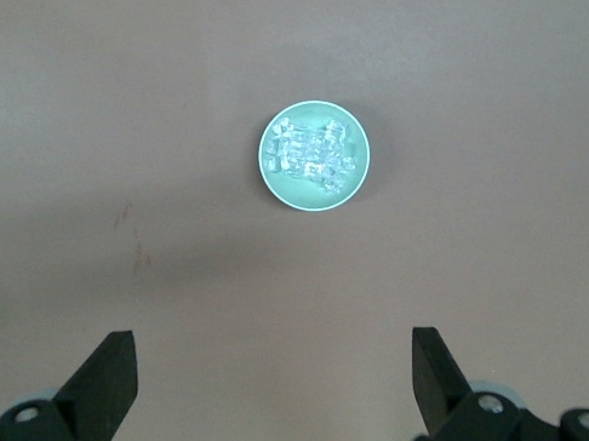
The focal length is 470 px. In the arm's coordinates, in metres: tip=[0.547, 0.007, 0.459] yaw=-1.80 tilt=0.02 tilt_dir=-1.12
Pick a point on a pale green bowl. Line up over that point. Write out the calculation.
Pale green bowl: pixel (301, 194)
Where the gripper would land: (289, 178)
Gap right in the picture ~ 0.015 m
Gap up in the picture ~ -0.020 m
Picture right, in the arm's axes = (cos(yaw), sin(yaw)) = (cos(-1.80), sin(-1.80)) = (-0.227, -0.974)
Picture up, in the arm's axes = (-sin(yaw), cos(yaw)) = (0.974, -0.227)
Move = gap right * picture right + gap up * picture up = 0.015 * (-0.227, -0.974) + (-0.020) * (0.974, -0.227) = (-0.023, -0.010) m
New position = tip + move = (0.547, 0.007) + (-0.023, -0.010) = (0.524, -0.003) m
Length of the move = sqrt((-0.023)**2 + (-0.010)**2) = 0.025 m
Already lined up (within 0.02 m)? 0.025 >= 0.02, so no
